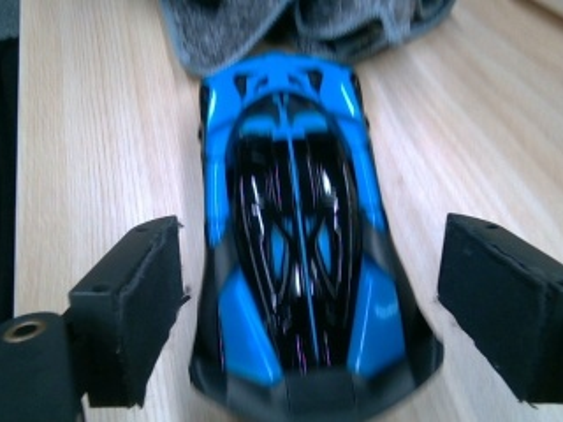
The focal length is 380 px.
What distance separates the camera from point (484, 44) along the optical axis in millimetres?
203

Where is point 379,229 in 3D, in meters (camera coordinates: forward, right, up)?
(0.128, 0.032, -0.006)

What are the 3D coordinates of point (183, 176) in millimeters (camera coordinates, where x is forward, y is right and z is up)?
(166, -42, 15)

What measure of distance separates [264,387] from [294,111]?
0.099m

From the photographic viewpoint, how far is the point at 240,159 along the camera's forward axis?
14.0cm

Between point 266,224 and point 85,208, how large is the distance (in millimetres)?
83

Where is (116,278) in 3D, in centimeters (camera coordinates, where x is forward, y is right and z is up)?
(6.6, -2.9, -1.2)

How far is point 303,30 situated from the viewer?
0.182m

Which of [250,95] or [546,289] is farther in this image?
[250,95]

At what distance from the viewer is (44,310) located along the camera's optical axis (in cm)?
14.2

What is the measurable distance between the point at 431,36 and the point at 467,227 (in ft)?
0.528

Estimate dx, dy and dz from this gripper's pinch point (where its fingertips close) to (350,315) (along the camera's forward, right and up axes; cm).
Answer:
(0.2, 1.3, -2.5)

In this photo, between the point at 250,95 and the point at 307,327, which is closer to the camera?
the point at 307,327

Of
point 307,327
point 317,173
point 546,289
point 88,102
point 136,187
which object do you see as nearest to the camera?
point 546,289

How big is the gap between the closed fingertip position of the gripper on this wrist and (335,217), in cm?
2.0

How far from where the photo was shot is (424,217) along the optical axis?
0.516ft

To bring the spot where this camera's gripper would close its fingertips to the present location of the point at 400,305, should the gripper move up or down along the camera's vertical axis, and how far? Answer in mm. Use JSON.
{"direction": "down", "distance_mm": 22}

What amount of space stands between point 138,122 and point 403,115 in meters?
0.126

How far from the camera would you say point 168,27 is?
20.9 centimetres

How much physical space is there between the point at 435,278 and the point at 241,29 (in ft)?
0.479

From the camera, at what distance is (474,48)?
0.202 m

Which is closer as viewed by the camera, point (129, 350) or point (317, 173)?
point (129, 350)

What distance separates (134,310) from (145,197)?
10.2 centimetres

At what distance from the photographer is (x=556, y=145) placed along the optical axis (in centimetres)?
17.4

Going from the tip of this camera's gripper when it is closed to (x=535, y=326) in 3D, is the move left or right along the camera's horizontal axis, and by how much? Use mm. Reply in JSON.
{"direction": "right", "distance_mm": 36}

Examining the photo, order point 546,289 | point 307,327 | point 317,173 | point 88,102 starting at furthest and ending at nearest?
point 88,102
point 317,173
point 307,327
point 546,289

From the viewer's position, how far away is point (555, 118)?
180mm
